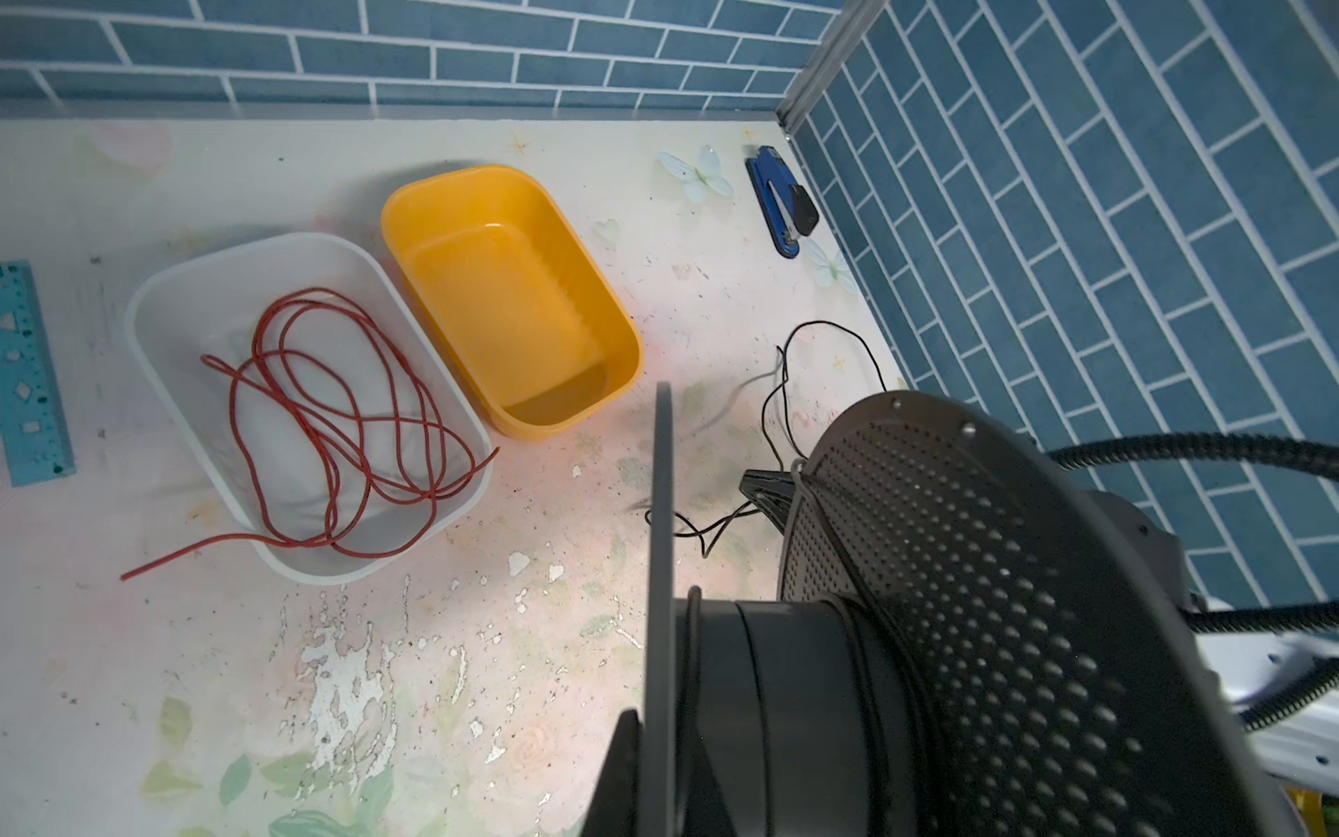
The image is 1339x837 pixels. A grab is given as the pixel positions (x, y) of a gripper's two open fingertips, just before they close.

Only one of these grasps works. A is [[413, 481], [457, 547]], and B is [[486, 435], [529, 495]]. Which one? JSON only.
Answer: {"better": "A", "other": "finger_hits_object"}

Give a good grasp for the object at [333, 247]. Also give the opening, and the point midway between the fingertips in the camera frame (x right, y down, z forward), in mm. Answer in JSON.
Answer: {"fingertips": [[160, 444], [243, 429]], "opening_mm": 46, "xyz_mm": [-319, -15, 333]}

